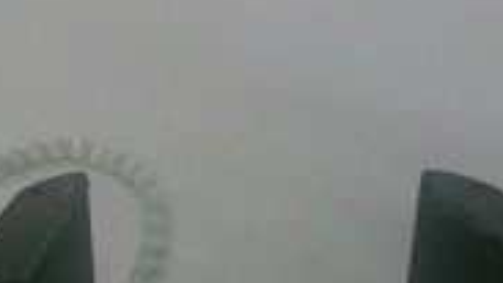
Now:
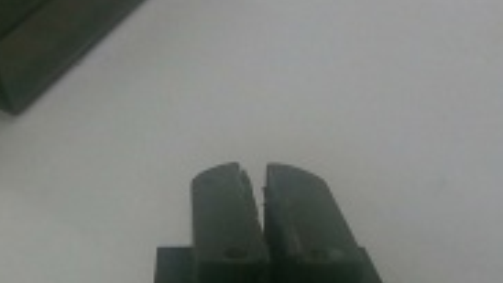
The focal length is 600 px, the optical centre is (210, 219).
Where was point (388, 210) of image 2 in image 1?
[122, 1]
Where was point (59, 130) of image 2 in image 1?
out of view
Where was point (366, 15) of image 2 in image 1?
out of view
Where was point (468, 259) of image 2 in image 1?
[199, 35]
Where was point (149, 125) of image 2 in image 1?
out of view
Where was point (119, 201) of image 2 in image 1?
out of view
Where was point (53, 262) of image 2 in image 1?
out of view
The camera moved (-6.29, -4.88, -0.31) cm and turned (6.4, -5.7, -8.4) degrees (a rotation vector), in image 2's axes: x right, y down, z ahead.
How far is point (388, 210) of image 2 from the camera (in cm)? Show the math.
Match in image 1: (122, 1)
Lens distortion: small
Without the rotation = (122, 1) rotated by (-6.4, 5.7, 8.4) degrees = (211, 70)
Shift in x = 211 − 388 = -177 px
Pixels from centre = 211 − 210 = 1 px
Depth = (focal length × move right − pixels from centre × move ahead) ÷ shift = (600 × (-6.29) − 1 × (-0.31)) ÷ (-177) = (-3774 − (-0.31)) ÷ (-177) = -3773.69 ÷ (-177) = 21.3 cm
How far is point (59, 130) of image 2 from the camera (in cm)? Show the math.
Match in image 1: out of view, so can't triangulate
Depth ≈ 24.1 cm
